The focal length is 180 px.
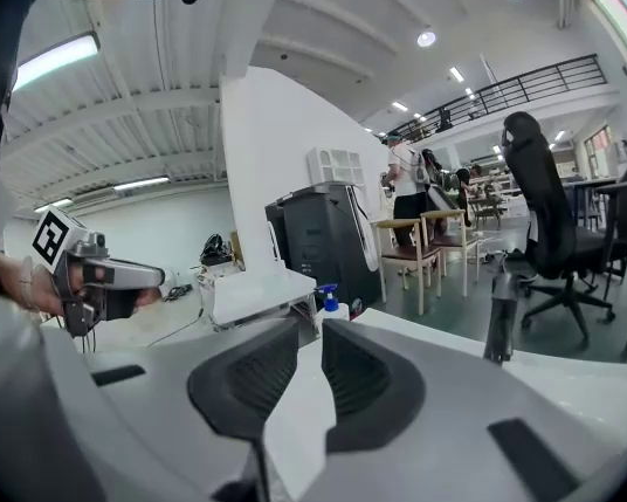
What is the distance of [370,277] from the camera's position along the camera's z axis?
4.805 ft

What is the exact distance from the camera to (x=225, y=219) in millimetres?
4608

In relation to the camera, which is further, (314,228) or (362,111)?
(362,111)

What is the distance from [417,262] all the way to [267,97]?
3163 mm

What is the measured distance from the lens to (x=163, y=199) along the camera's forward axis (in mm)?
3713

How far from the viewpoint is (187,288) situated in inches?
155.64

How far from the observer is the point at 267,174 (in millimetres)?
2326

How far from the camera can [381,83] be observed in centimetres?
401.5

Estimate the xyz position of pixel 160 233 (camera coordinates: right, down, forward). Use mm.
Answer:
(-4009, -388, 3755)

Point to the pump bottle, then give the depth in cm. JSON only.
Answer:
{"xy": [330, 302], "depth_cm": 36.5}

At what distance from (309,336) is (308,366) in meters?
0.926

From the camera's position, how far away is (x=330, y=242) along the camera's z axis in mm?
1246

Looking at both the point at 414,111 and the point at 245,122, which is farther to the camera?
the point at 414,111

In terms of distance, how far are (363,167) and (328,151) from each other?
40.91 inches

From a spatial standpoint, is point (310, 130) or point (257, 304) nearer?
point (257, 304)

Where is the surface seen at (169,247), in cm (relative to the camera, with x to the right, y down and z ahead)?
(-381.5, -2.5, 389.7)

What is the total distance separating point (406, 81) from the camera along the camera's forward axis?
3.580m

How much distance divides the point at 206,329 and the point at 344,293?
6.349 ft
